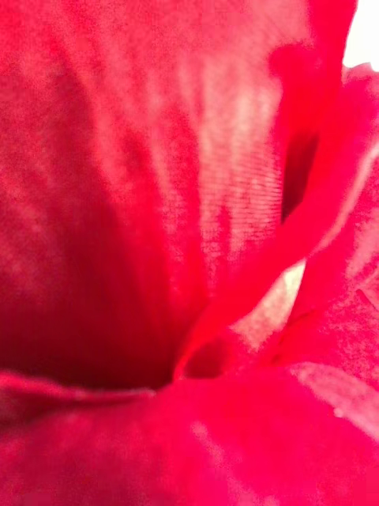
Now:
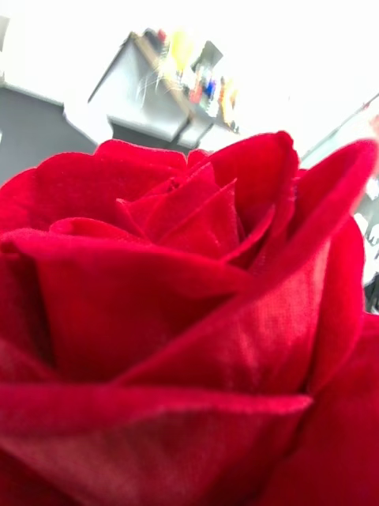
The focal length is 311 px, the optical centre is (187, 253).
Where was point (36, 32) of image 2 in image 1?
out of view
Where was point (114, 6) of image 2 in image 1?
out of view
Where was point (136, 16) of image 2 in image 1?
out of view
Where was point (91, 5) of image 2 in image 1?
out of view
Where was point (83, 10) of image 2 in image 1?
out of view
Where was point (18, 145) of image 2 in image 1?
out of view
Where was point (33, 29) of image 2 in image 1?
out of view
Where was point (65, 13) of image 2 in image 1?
out of view
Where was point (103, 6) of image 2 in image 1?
out of view
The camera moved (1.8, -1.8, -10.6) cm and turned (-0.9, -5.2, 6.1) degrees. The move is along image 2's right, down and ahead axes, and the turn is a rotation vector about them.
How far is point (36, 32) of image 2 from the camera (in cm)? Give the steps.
Match in image 1: out of view, so can't triangulate
Estimated depth ≈ 168.5 cm
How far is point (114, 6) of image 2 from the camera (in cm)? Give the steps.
Match in image 1: out of view, so can't triangulate
Estimated depth ≈ 178.1 cm
